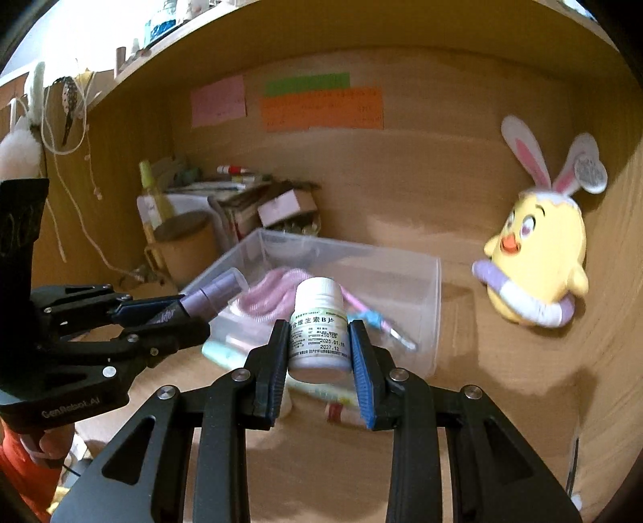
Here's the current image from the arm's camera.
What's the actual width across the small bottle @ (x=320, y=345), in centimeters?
About 2.6 centimeters, judging by the image.

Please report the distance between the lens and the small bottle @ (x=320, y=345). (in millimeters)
About 103 millimeters.

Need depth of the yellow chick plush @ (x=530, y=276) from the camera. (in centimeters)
20.2 centimeters from the camera.

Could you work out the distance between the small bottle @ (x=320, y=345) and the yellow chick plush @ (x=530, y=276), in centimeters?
25.8 centimeters or so.

